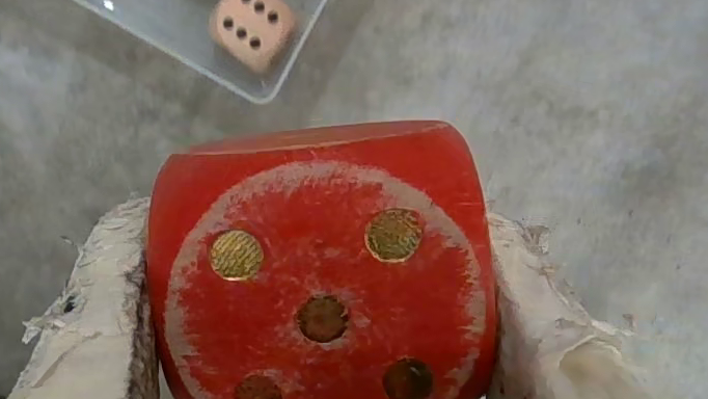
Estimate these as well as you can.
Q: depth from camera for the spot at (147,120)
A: That's 50.9 centimetres.
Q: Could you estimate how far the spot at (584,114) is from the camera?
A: 54.2 centimetres from the camera.
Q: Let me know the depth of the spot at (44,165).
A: Close to 50.5 centimetres.
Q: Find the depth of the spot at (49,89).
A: 49.9 centimetres.
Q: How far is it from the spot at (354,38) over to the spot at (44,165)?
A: Around 25.9 centimetres.
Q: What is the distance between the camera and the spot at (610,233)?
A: Somewhere near 55.7 centimetres.
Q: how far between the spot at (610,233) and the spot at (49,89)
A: 45.1 centimetres or so.
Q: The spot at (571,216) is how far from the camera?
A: About 55.1 centimetres from the camera.
